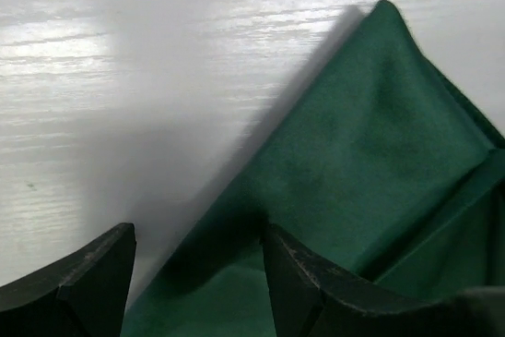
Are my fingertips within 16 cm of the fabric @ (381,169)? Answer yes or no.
Yes
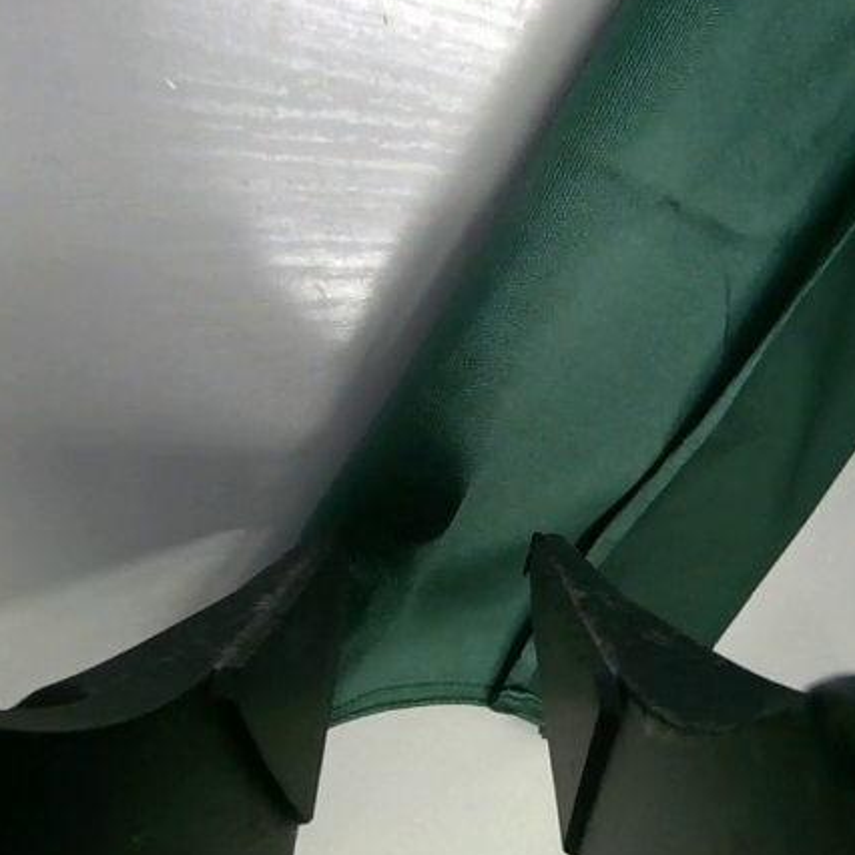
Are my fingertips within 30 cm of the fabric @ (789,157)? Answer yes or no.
Yes
